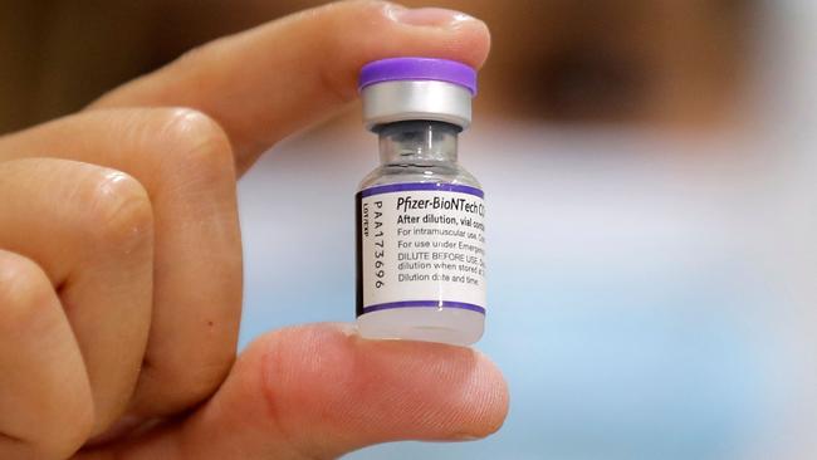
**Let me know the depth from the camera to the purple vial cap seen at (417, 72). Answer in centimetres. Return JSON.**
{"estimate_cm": 19.5}

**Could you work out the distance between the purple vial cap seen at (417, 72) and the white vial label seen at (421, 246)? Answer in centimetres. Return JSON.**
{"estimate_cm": 2.3}

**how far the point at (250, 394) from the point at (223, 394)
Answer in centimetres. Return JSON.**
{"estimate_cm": 0.5}

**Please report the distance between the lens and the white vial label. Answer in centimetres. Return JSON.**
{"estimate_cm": 19.0}

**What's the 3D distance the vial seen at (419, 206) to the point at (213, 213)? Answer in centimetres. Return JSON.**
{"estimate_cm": 2.8}

